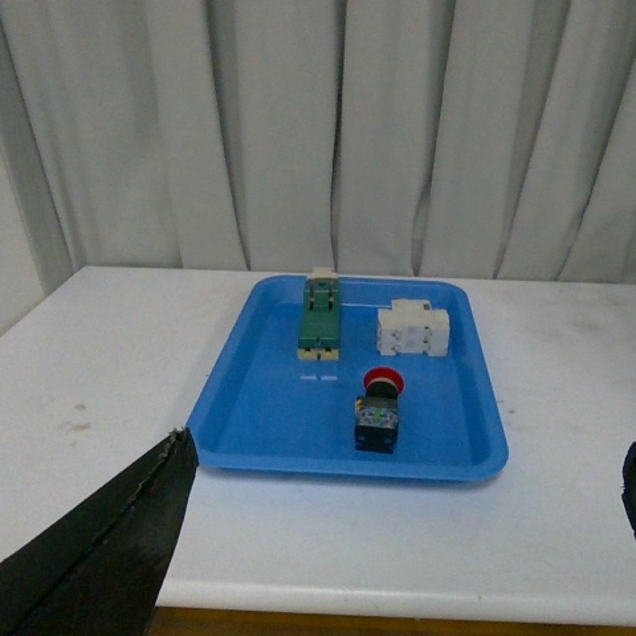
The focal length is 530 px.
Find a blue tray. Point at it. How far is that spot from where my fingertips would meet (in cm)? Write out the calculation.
Where the fingertips would meet: pixel (399, 437), depth ≈ 10.2 cm
Blue tray: pixel (272, 411), depth ≈ 49.7 cm
Ahead = object depth − fingertip depth = 49.7 − 10.2 = 39.5 cm
Right of the fingertips ≈ -8.5 cm
Down from the fingertips ≈ 5.9 cm
Total distance = √(ahead² + right² + down²) = √(39.5² + (-8.5)² + 5.9²) = 40.8 cm
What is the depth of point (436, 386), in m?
0.533
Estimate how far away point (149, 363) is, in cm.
56.0
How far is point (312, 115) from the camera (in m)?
0.607
